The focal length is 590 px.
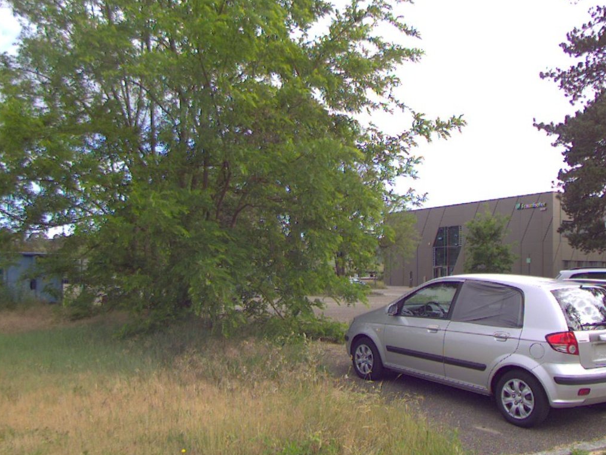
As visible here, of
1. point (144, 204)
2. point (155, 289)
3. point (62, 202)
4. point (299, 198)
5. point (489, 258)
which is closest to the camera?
point (144, 204)

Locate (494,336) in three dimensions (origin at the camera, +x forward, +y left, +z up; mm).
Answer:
(6223, -2028, -1106)

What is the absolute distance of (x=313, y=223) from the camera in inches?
356

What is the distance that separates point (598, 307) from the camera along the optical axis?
266 inches

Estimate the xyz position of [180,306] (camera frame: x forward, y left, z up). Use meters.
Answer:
(9.49, 1.99, -1.24)

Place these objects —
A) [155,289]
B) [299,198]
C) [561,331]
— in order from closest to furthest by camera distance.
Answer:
[561,331], [299,198], [155,289]

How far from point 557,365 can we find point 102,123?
800 centimetres

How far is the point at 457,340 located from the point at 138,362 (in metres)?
4.30

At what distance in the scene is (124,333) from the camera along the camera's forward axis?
9635 mm

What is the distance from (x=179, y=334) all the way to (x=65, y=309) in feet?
12.6

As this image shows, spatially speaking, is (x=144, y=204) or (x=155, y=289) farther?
(x=155, y=289)

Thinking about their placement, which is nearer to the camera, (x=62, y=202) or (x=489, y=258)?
(x=62, y=202)

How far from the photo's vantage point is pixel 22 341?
9277 mm

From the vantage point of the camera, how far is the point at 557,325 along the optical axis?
19.4ft

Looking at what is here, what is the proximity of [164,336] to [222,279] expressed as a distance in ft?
6.27

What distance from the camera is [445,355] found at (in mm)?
6731

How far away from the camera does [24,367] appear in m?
7.85

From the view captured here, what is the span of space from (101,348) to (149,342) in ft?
2.32

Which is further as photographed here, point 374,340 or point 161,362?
point 161,362

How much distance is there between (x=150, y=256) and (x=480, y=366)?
922 cm

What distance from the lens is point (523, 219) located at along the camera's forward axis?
64430mm

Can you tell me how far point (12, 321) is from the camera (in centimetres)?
1137

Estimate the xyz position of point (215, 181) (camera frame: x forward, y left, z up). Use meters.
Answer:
(11.40, 1.69, 0.83)
